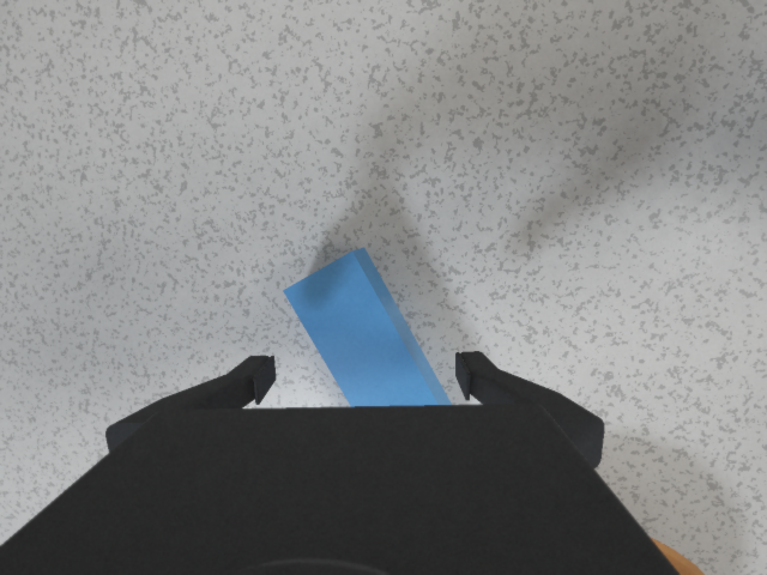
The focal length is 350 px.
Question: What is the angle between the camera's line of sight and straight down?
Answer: 12 deg

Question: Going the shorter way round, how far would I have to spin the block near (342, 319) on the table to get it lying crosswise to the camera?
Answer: 61 deg

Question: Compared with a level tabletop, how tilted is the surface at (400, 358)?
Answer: 0 deg

